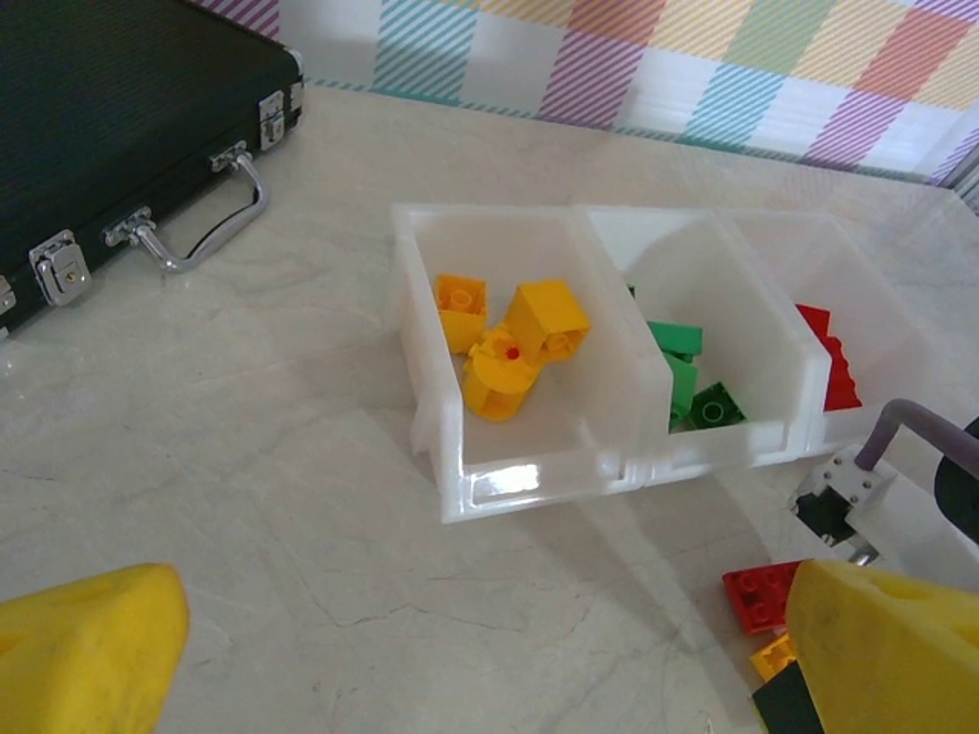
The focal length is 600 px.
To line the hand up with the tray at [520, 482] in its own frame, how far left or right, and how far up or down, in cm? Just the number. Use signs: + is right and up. (2.0, -11.7)
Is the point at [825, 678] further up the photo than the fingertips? no
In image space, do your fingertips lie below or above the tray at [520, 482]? below
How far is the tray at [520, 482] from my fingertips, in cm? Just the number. 22.1
